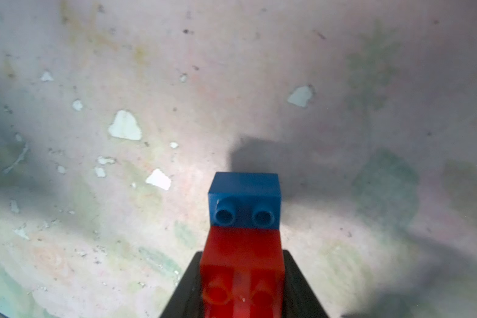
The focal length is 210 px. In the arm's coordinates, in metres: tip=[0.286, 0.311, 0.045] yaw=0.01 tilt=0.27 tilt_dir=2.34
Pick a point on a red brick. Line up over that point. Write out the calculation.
Red brick: pixel (242, 248)
Spot straight below the gripper: (237, 258)
Gap right in the picture ≈ 0.003 m
Gap up in the picture ≈ 0.012 m
Picture right, in the arm's axes = (cos(yaw), sin(yaw)) = (cos(0.01), sin(0.01)) = (1.000, 0.010)
Picture up, in the arm's axes = (-sin(yaw), cos(yaw)) = (-0.010, 1.000)
Move = gap right · picture right + gap up · picture up = 0.003 · (1.000, 0.010) + 0.012 · (-0.010, 1.000) = (0.003, 0.012) m
Target = tip + move = (0.286, 0.311) + (0.003, 0.012) = (0.289, 0.323) m
Length of the move = √(0.003² + 0.012²) = 0.012 m
Lined up to begin with (within 0.02 m)? 0.012 < 0.02, so yes
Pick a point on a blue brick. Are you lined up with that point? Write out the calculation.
Blue brick: pixel (245, 193)
Spot straight below the gripper: (237, 258)
Gap right in the picture ≈ 0.002 m
Gap up in the picture ≈ 0.029 m
Picture right, in the arm's axes = (cos(yaw), sin(yaw)) = (cos(0.01), sin(0.01)) = (1.000, 0.010)
Picture up, in the arm's axes = (-sin(yaw), cos(yaw)) = (-0.010, 1.000)
Move = gap right · picture right + gap up · picture up = 0.002 · (1.000, 0.010) + 0.029 · (-0.010, 1.000) = (0.002, 0.029) m
Target = tip + move = (0.286, 0.311) + (0.002, 0.029) = (0.288, 0.340) m
Length of the move = √(0.002² + 0.029²) = 0.029 m
Lined up (within 0.02 m)? 0.029 ≥ 0.02, so no
